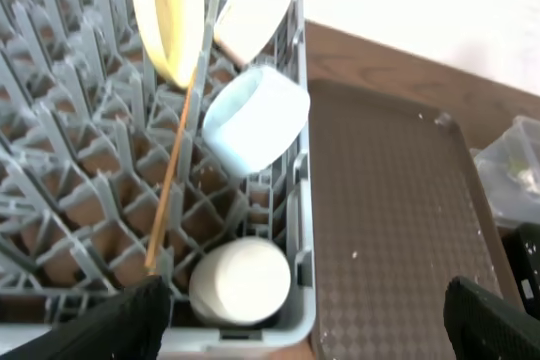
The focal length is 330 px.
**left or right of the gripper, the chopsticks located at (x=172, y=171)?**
Left

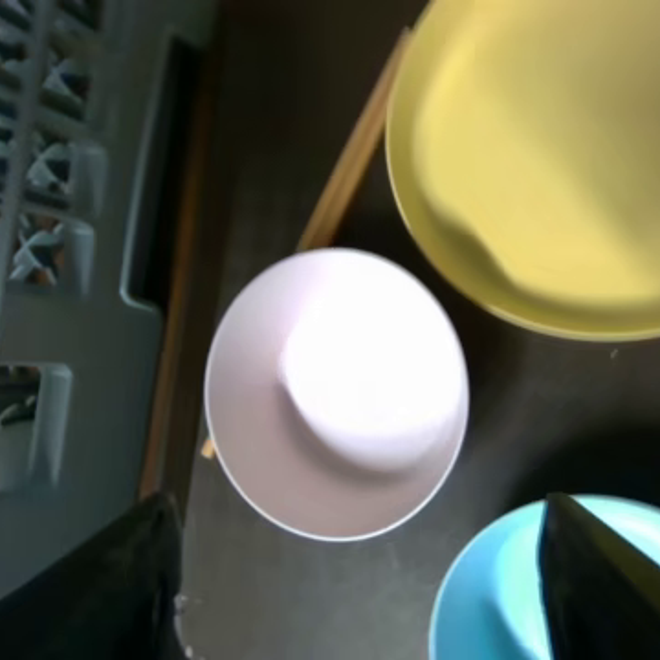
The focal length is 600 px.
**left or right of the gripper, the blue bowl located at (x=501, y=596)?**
Right

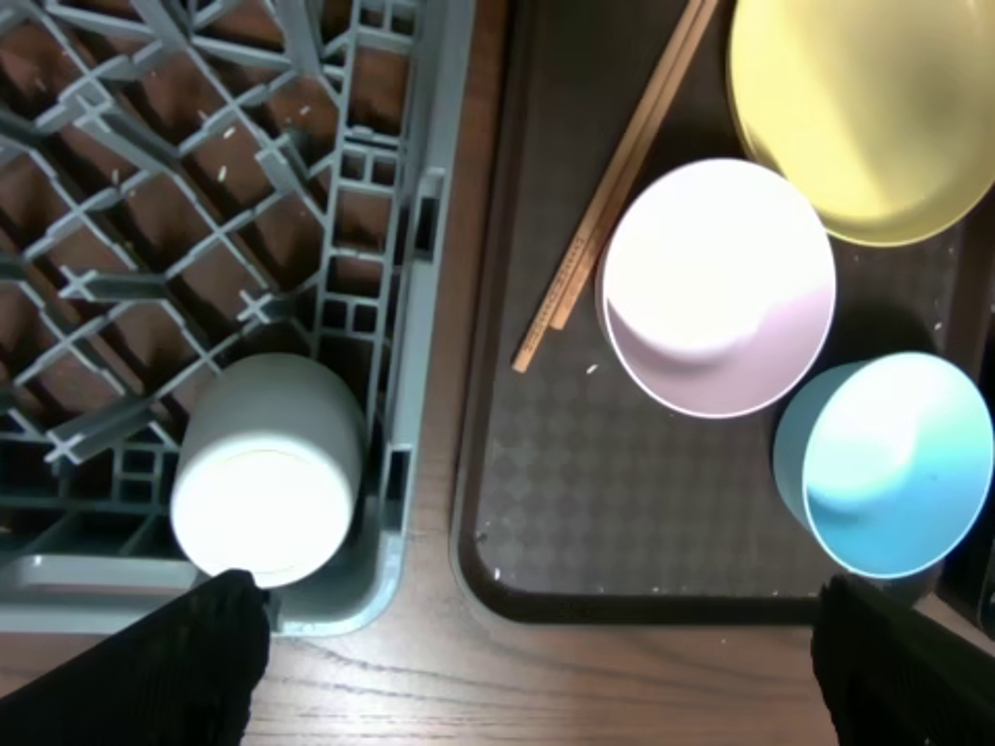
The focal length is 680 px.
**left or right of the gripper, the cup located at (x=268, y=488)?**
Left

